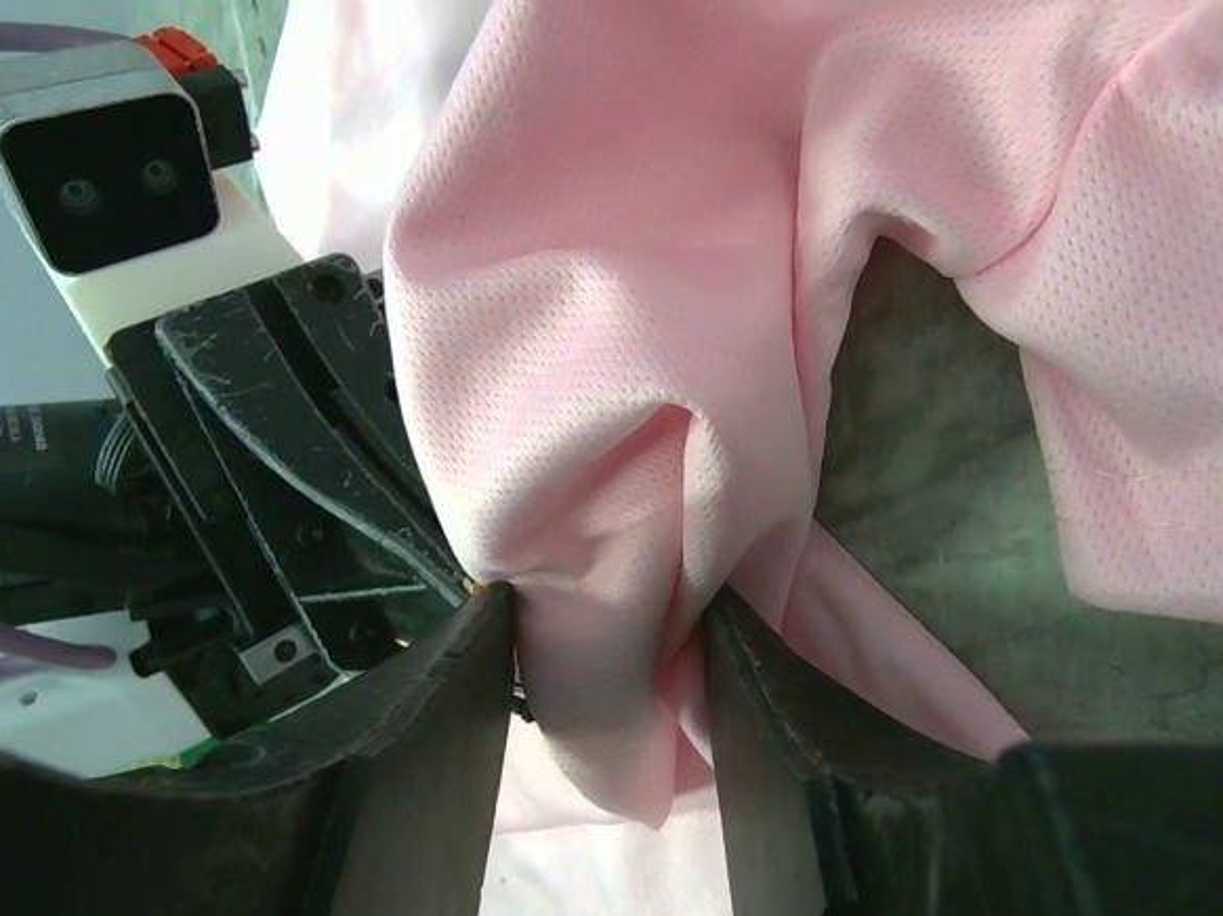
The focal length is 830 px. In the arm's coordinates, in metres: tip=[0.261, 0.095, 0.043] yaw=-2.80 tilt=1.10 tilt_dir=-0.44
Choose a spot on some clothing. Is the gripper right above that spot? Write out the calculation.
Clothing: at (620, 276)
Going straight down, the gripper lands at: (607, 602)
Error right in the picture ≈ 0.021 m
Error up in the picture ≈ 0.055 m
Picture right, in the arm's axes = (cos(yaw), sin(yaw)) = (cos(-2.80), sin(-2.80)) = (-0.942, -0.335)
Picture up, in the arm's axes = (-sin(yaw), cos(yaw)) = (0.335, -0.942)
Move = error right × picture right + error up × picture up = 0.021 × (-0.942, -0.335) + 0.055 × (0.335, -0.942) = (-0.001, -0.059) m
New position = tip + move = (0.261, 0.095) + (-0.001, -0.059) = (0.260, 0.036) m
Distance to move = √((-0.001)² + (-0.059)²) = 0.059 m
Lined up (within 0.02 m)? 0.059 ≥ 0.02, so no
